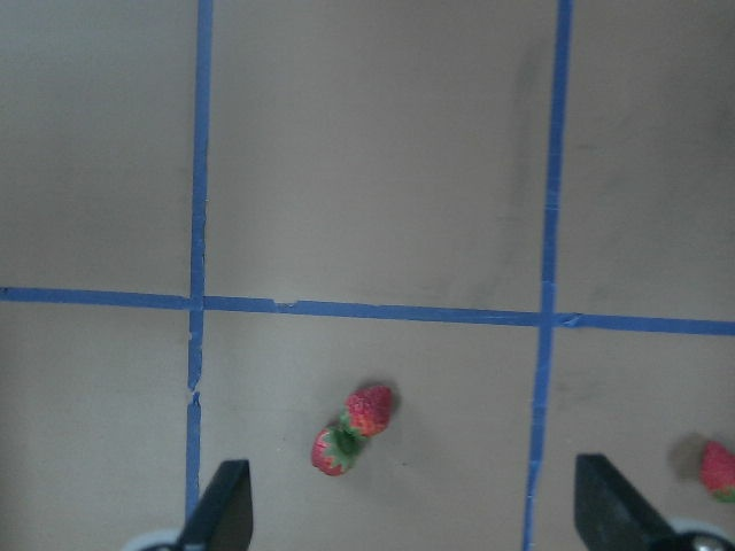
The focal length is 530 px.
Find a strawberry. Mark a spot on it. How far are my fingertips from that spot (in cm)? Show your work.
Where the fingertips would meet: pixel (409, 469), depth ≈ 16.0 cm
Strawberry: pixel (718, 462), depth ≈ 35.5 cm
Forward = object depth - fingertip depth = 35.5 - 16.0 = 19.5 cm
Right of the fingertips ≈ 22.2 cm
Down from the fingertips ≈ 6.6 cm
Distance = sqrt(forward^2 + right^2 + down^2) = sqrt(19.5^2 + 22.2^2 + 6.6^2) = 30.3 cm
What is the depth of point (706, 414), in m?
0.368
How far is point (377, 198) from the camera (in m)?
0.363
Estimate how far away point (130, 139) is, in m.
0.364
